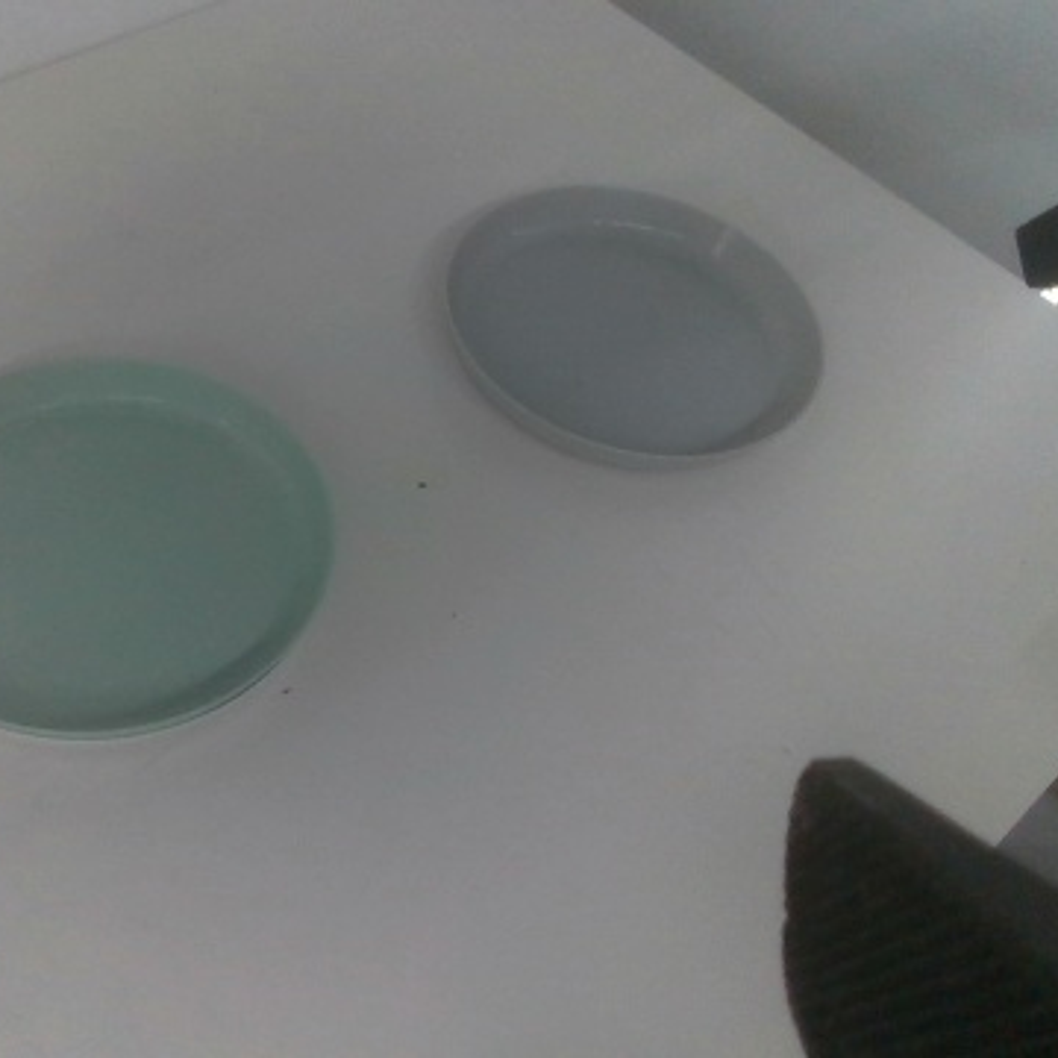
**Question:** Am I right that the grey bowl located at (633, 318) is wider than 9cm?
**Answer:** Yes

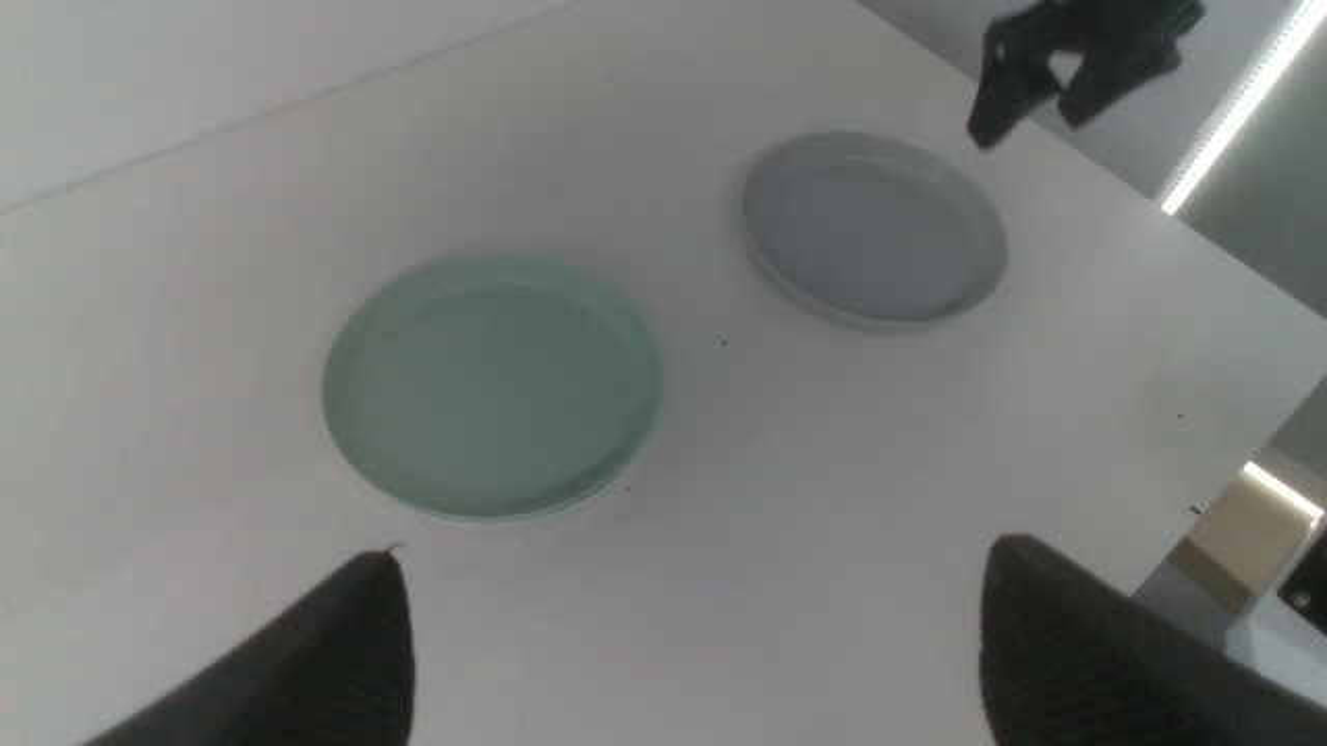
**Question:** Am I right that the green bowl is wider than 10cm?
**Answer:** Yes

